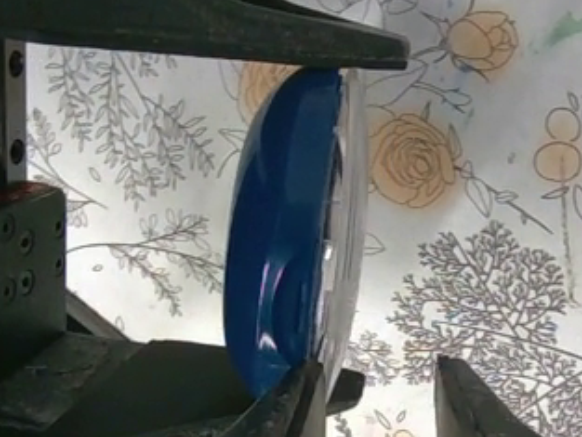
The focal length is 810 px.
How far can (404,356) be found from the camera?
248 mm

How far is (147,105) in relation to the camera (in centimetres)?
27.2

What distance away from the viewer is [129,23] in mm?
140

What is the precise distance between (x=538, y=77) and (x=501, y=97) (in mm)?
11

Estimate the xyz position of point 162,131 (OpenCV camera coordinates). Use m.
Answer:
(-0.041, -0.028, 0.271)

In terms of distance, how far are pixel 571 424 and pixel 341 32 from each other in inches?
5.50

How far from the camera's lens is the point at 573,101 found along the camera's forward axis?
0.691 feet

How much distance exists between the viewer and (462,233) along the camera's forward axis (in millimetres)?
232

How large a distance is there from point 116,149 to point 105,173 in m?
0.010

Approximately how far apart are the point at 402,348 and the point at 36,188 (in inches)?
4.58

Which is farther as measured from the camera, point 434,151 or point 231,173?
point 231,173

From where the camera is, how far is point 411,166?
0.771 ft

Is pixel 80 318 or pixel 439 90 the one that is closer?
pixel 439 90

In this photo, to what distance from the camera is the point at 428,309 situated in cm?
24.1

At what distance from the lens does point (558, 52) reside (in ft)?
0.689

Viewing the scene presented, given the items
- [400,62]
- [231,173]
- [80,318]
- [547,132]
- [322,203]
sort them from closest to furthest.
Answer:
[322,203]
[400,62]
[547,132]
[231,173]
[80,318]

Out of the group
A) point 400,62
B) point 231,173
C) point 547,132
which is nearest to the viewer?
point 400,62

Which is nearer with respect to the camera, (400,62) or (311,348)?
(311,348)

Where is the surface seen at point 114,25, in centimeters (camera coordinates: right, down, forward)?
(-2.8, -3.2, 13.9)

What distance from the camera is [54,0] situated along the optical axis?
0.134 metres

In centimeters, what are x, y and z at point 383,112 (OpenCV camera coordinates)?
(2.8, -3.1, 23.5)

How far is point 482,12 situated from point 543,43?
1.9 cm

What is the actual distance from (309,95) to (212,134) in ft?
0.365
